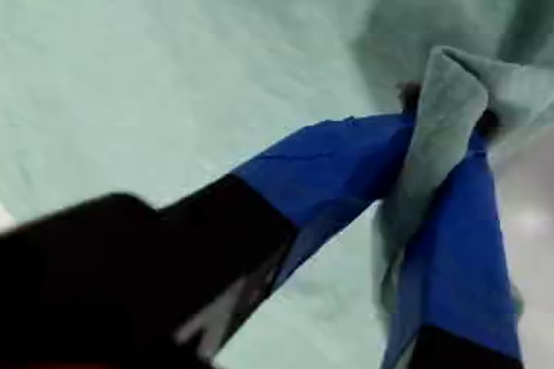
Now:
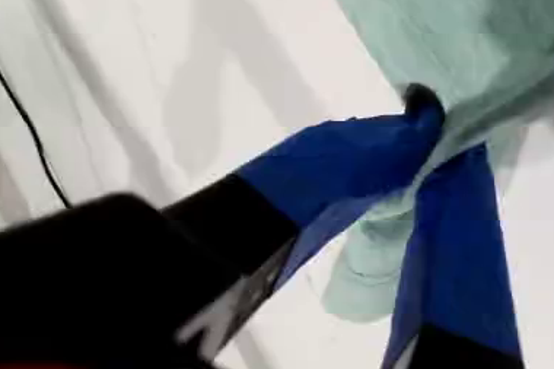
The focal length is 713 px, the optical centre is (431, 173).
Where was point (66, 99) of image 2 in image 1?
out of view
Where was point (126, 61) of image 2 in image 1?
out of view
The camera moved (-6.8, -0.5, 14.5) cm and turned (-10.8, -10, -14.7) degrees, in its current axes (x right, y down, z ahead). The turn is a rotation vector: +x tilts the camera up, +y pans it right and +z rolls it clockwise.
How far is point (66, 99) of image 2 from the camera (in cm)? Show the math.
Same point in image 1: out of view, so can't triangulate
Depth by eye ≈ 46.0 cm
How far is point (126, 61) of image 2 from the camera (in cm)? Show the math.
Same point in image 1: out of view, so can't triangulate
Depth by eye ≈ 38.0 cm
